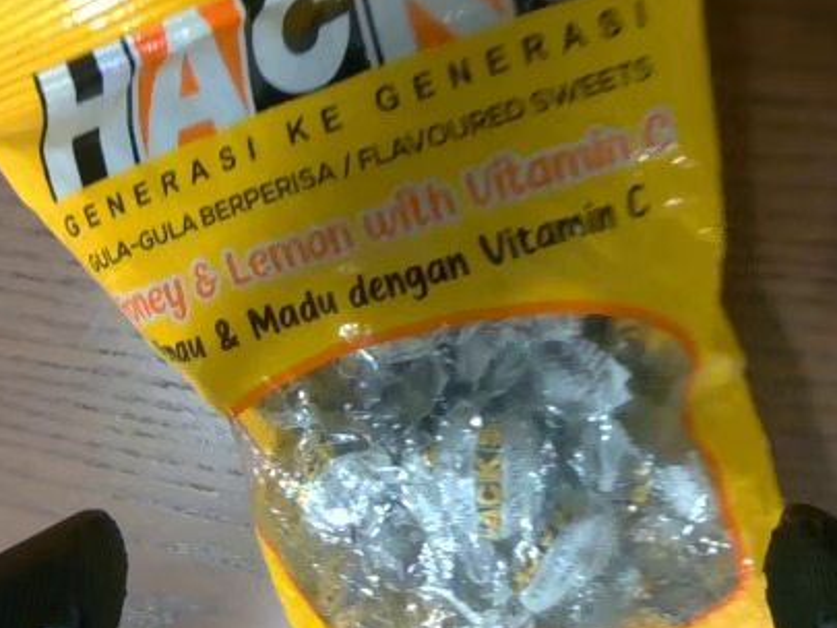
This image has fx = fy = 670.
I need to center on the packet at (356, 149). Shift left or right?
My answer: left.

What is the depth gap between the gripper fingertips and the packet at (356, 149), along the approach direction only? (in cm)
1.9 cm or so.

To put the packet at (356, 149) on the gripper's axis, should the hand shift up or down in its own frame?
You'd move up.

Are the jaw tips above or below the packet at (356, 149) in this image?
The jaw tips appear below the packet at (356, 149) in the image.

